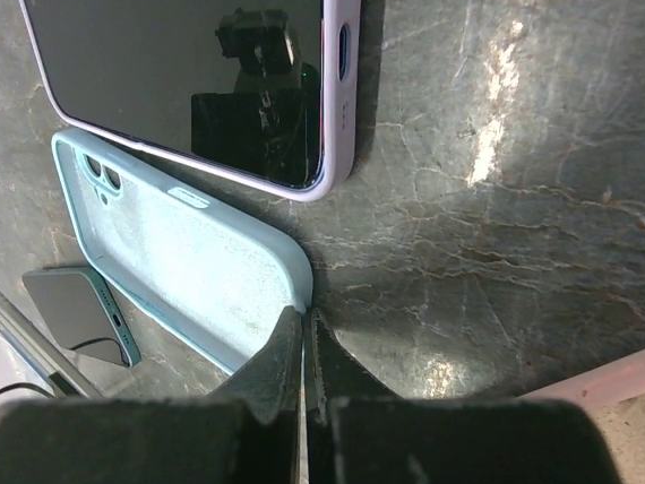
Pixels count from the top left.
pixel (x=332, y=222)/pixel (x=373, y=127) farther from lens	pixel (x=332, y=222)
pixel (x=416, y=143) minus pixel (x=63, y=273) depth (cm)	-18.3
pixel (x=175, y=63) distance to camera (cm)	12.8
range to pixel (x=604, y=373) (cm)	8.9
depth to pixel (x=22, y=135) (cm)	25.9
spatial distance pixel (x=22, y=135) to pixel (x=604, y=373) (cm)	30.5
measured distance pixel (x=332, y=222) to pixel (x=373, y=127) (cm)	3.2
